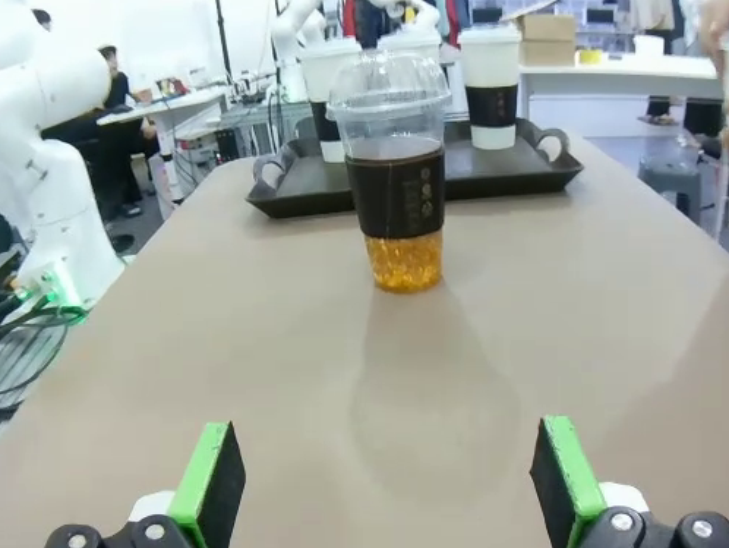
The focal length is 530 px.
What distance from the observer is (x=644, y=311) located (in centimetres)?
34.5

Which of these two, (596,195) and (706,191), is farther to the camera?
(706,191)

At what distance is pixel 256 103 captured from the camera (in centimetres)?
244.0

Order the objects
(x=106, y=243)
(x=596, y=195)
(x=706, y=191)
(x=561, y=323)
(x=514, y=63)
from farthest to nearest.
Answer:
1. (x=706, y=191)
2. (x=106, y=243)
3. (x=514, y=63)
4. (x=596, y=195)
5. (x=561, y=323)

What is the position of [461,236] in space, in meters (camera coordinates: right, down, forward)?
(0.092, -0.035, 0.496)

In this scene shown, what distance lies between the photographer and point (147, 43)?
230.6 cm

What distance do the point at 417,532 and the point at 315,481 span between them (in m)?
0.062

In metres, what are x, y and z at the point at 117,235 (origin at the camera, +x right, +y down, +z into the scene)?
(-1.582, -0.249, 3.150)

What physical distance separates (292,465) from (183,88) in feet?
7.695

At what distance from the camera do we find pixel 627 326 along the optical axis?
33.6 cm

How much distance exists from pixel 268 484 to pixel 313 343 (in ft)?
0.418

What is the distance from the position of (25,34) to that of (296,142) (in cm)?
48.1

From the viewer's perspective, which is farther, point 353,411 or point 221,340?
point 221,340

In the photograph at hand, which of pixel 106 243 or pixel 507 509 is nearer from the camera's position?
pixel 507 509

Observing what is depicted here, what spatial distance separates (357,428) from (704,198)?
9.508ft

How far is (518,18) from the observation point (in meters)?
1.591

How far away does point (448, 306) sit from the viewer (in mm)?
388

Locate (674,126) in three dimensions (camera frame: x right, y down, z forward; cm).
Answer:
(274.9, -133.3, 405.6)

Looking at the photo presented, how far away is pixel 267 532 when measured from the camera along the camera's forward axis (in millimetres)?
231

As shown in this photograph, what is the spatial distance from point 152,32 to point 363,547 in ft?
8.770

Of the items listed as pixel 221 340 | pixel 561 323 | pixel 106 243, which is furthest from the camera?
pixel 106 243

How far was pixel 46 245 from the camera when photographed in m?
0.712

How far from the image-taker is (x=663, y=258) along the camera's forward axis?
408 mm
